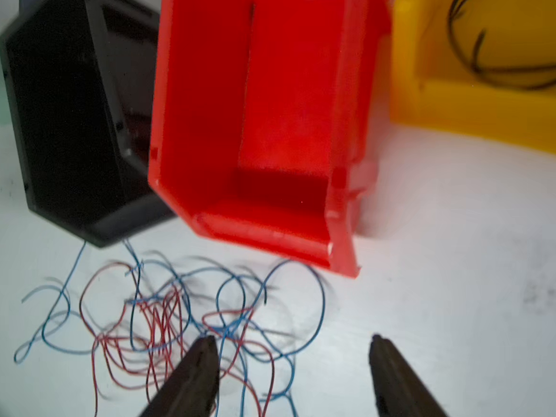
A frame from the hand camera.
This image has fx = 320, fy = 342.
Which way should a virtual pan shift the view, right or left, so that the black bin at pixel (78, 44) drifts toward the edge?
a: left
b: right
b
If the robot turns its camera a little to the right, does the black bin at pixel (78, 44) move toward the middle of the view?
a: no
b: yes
a
